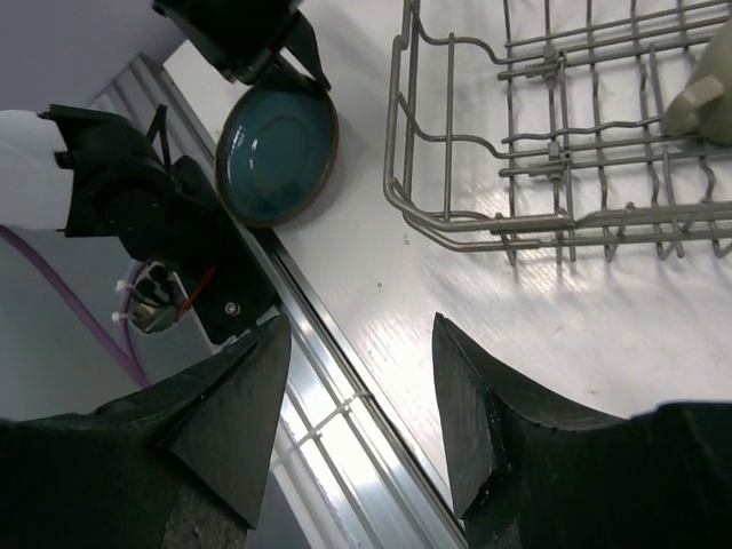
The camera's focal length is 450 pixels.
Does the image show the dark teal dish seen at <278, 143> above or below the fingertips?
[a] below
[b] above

b

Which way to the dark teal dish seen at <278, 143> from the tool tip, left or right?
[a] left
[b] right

a

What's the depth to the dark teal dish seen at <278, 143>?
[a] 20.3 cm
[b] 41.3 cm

b

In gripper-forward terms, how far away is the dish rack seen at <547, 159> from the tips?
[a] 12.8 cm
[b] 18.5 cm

b

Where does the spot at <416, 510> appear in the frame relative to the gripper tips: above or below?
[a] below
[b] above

a

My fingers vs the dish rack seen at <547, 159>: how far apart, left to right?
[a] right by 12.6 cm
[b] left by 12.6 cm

a

